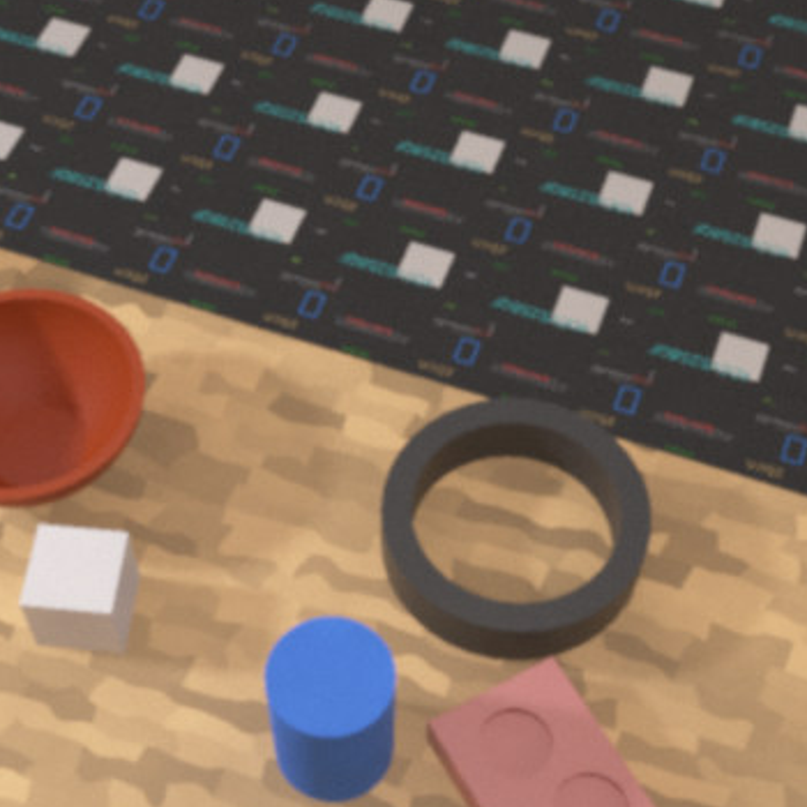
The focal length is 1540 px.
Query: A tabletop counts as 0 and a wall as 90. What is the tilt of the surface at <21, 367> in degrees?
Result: 52
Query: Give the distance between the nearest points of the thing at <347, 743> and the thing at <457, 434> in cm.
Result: 3.5
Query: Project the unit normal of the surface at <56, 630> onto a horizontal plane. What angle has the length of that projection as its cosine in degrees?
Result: 0
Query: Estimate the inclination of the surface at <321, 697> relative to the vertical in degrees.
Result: 90
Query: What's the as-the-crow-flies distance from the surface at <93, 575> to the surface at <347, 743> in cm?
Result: 11.6
